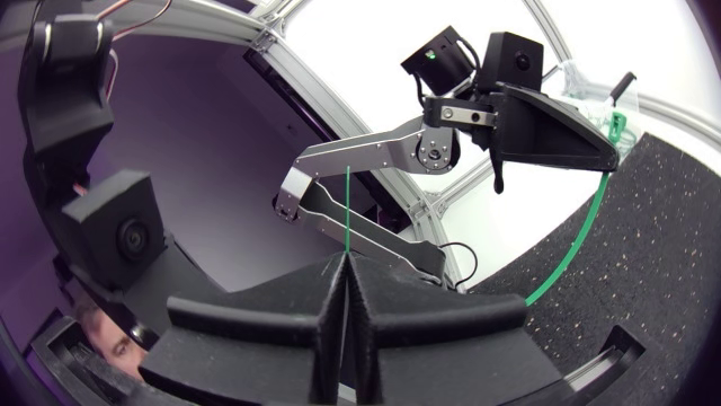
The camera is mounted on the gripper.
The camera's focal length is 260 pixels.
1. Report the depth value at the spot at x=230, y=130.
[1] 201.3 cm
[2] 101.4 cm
1
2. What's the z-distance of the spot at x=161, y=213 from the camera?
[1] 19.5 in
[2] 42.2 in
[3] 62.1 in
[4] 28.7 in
2
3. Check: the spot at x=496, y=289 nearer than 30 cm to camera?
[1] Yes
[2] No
2
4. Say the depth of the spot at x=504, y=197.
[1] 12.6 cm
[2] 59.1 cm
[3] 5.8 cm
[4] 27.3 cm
2
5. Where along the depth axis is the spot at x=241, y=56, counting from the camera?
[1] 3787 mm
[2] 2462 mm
2
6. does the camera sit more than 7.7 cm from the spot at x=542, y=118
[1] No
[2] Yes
2
